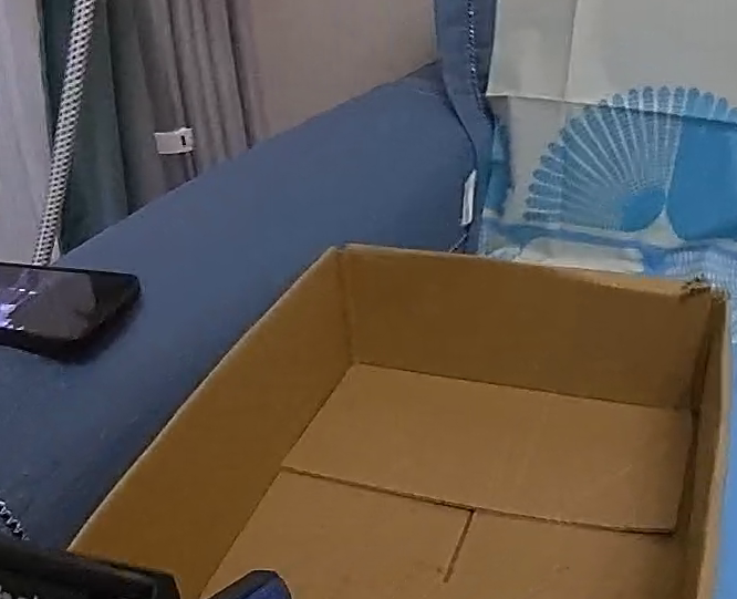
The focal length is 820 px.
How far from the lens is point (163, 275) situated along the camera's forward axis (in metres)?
0.561

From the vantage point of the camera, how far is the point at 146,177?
1.054 m

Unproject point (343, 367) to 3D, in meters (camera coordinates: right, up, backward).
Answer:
(-0.019, -0.051, -0.637)

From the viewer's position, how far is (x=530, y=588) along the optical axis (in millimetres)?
440

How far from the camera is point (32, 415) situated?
1.460 ft

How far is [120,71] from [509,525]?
0.772m

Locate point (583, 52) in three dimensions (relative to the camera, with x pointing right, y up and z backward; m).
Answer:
(0.202, 0.246, -0.774)

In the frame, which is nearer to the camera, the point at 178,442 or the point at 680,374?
the point at 178,442

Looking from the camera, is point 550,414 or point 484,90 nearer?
point 550,414

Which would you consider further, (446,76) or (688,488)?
(446,76)

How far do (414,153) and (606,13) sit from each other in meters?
0.231

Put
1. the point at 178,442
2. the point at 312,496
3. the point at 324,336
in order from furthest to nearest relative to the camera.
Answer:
1. the point at 324,336
2. the point at 312,496
3. the point at 178,442

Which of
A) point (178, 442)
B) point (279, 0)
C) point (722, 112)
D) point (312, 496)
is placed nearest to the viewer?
point (178, 442)

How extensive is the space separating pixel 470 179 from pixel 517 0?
19.3 cm

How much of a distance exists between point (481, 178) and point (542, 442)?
0.372 meters

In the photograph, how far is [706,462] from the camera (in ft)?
1.381

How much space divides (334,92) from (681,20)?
1.956 ft

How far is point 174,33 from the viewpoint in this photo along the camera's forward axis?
1.087m

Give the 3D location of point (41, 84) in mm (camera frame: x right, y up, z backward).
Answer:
(-500, 322, -1148)

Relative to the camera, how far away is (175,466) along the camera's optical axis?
0.437 meters

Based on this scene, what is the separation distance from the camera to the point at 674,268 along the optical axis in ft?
2.527

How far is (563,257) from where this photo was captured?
32.74 inches

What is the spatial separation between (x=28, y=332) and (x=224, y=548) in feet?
0.579
